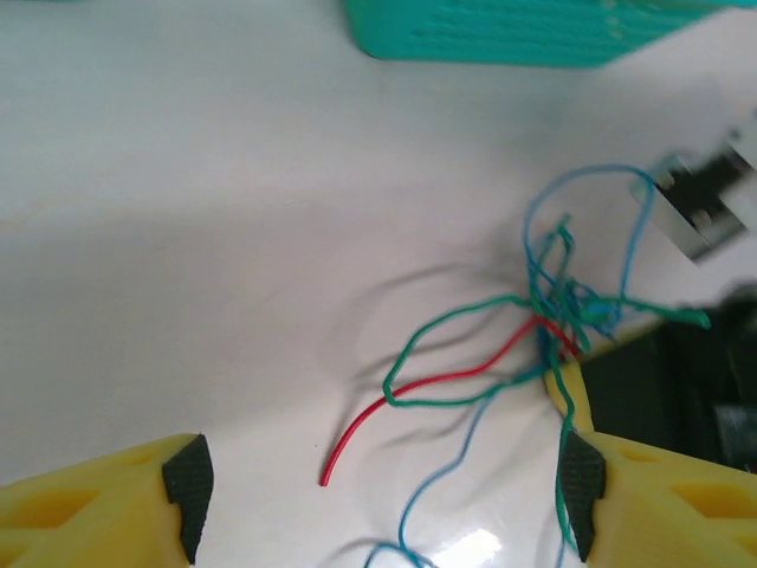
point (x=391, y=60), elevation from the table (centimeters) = 0.0
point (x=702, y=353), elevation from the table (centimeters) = 8.4
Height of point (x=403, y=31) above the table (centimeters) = 3.2
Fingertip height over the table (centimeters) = 10.1
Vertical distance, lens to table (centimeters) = 19.2
